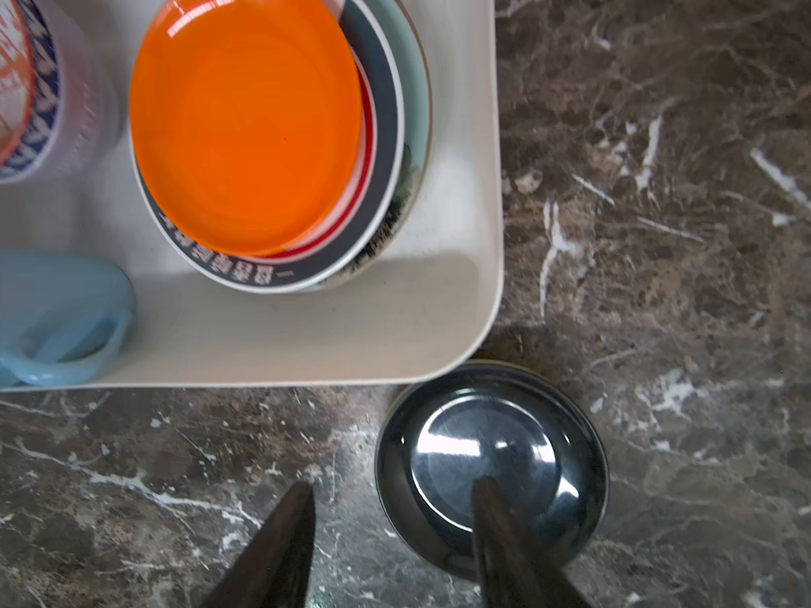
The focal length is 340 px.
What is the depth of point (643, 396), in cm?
22.8
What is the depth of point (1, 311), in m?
0.187
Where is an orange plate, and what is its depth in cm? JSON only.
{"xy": [246, 109], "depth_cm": 21.7}
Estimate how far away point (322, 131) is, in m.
0.207
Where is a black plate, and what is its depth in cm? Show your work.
Pixel: (487, 421)
Opposite edges: (377, 487), (602, 448)
Span in pixels = sqrt((602 - 377)^2 + (487 - 448)^2) = 228 px
Actual span: about 15.1 cm
Distance from the camera = focal length * actual span / span in pixels = 340 * 15.1 / 228 = 22.5 cm
